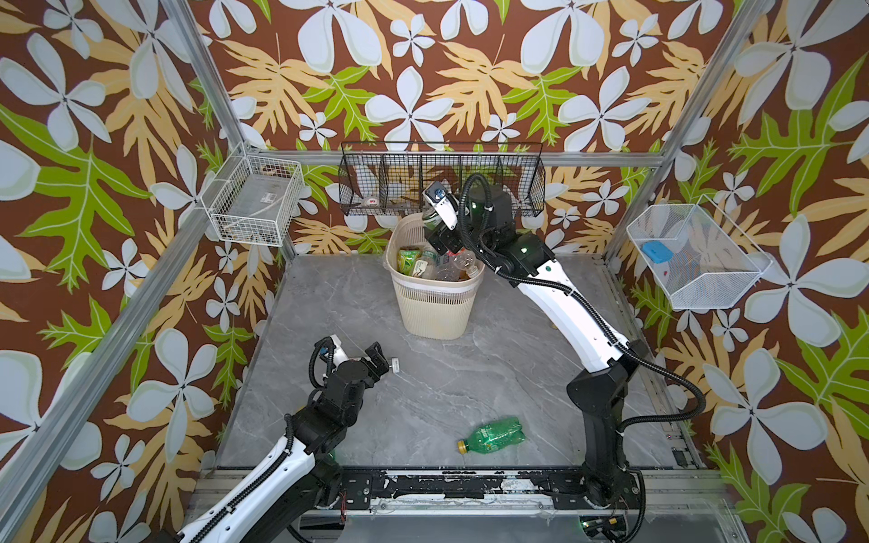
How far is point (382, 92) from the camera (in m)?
0.82
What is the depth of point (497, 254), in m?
0.54
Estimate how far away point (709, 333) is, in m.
0.80
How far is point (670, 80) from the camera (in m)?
0.81
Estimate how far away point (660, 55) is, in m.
0.77
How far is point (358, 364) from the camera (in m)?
0.63
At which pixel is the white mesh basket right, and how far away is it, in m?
(698, 259), 0.834 m
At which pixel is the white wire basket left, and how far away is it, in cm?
(253, 198), 87.0 cm
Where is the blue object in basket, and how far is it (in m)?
(656, 250), 0.874 m
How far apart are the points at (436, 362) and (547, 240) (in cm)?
61.8
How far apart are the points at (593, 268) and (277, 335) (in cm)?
110.4
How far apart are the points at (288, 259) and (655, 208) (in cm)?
125.0
